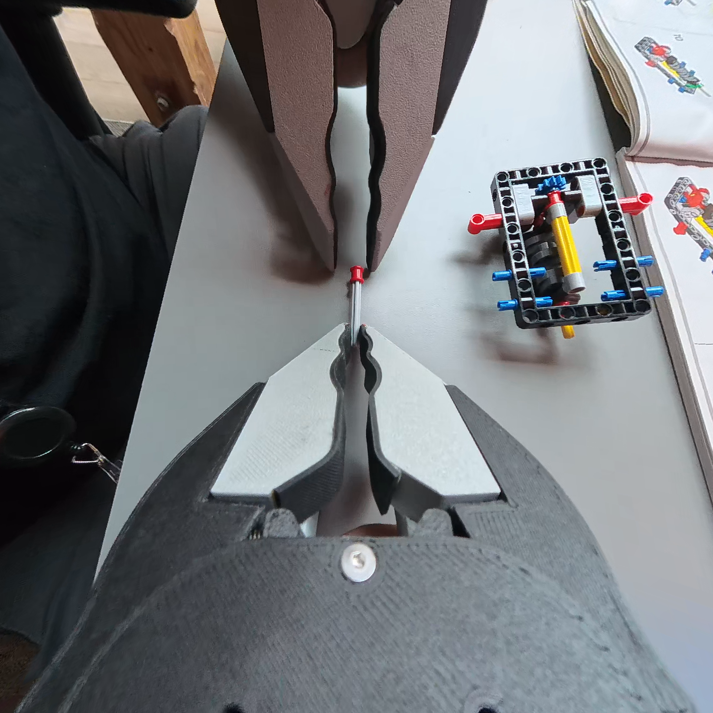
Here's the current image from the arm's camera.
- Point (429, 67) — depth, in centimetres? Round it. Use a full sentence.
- Relative to the camera, point (429, 67) sits at a depth of 11 centimetres.
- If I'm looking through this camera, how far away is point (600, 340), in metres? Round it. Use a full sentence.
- Seen from the camera, point (600, 340) lies at a depth of 0.17 metres.
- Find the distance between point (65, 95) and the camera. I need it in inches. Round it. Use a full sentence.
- Along the camera's viewing axis, point (65, 95) is 12 inches out.
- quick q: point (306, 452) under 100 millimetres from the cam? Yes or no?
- yes
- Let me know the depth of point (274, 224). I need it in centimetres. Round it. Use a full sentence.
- The z-distance from the camera to point (274, 224) is 17 centimetres.
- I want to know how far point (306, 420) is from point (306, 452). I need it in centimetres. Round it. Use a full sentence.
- The straight-line distance between point (306, 420) and point (306, 452) is 1 centimetre.
